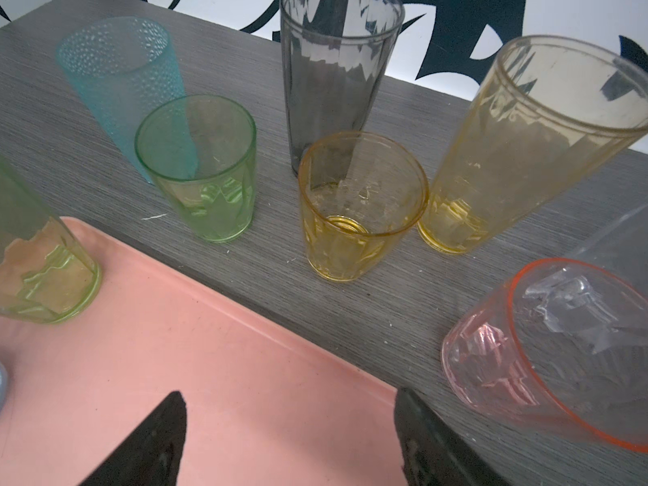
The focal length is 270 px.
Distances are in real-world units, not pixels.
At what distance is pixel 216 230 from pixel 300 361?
0.118 meters

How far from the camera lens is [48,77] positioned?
1.065 feet

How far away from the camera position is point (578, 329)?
0.614 feet

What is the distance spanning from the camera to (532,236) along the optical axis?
0.295 m

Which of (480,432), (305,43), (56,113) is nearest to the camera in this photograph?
(305,43)

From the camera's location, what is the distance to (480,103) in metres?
0.182

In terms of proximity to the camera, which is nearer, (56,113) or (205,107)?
(205,107)

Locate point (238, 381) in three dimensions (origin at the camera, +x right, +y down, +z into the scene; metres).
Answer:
(-0.063, 0.095, 0.191)

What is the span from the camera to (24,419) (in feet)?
0.523

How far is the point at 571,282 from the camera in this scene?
174mm

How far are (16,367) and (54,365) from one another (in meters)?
0.028

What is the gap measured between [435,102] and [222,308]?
14.48 inches

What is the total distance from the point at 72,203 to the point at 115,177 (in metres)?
0.046

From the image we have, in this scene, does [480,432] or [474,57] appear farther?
[474,57]

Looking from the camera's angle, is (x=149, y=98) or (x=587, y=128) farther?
(x=149, y=98)

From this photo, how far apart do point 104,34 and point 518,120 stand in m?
0.298

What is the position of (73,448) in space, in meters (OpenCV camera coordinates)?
(-0.165, 0.127, 0.157)

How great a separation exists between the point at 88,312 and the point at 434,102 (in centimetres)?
45.0

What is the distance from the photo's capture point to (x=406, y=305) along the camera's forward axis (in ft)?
0.792

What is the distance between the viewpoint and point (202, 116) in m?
0.210

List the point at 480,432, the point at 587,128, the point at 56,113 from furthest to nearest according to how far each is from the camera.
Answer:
the point at 56,113 > the point at 480,432 > the point at 587,128

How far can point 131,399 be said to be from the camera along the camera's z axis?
17.5cm

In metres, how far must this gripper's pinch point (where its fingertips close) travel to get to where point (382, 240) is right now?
0.099

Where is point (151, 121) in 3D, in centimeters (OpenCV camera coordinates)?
(-12.7, -8.3, 18.5)

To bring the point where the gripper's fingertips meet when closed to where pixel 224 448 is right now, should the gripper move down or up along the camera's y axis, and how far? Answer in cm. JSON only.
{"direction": "down", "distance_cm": 7.6}

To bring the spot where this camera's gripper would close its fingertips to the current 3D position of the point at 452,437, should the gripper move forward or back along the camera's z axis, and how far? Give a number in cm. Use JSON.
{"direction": "back", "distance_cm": 2.1}

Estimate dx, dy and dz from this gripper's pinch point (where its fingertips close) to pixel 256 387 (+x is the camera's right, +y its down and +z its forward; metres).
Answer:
(-0.037, 0.047, 0.098)
